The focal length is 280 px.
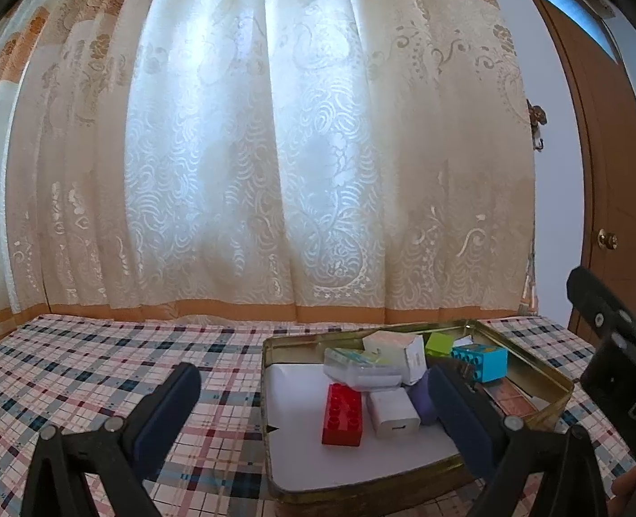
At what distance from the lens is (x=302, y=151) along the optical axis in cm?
38.6

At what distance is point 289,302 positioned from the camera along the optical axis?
436 mm

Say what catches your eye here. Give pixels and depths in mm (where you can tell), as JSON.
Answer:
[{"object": "shallow gold metal tin", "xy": [545, 375]}, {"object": "turquoise block", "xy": [483, 361], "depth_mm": 230}, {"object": "patterned cream curtain", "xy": [254, 159], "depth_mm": 368}, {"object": "red stud brick", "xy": [341, 413], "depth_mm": 200}, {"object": "checked-cloth desk", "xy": [97, 375], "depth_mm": 246}]

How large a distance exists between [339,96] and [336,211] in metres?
0.18

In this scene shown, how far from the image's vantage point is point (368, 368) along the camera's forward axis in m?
0.22

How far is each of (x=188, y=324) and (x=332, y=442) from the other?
1.099 ft

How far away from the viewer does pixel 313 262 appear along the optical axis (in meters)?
0.42

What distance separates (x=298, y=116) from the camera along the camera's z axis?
1.225 ft

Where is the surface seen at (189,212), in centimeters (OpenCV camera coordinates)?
(-21.7, -8.3, 43.0)

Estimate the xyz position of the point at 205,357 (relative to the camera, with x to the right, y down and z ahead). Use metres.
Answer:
(-0.152, 0.130, 0.330)

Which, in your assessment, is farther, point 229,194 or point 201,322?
point 201,322

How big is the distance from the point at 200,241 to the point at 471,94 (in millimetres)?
529

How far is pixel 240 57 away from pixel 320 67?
12.7 cm

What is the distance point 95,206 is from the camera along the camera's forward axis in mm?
364

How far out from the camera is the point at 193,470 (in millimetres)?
149

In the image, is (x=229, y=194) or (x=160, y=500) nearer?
(x=160, y=500)

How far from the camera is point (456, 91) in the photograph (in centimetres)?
35.4
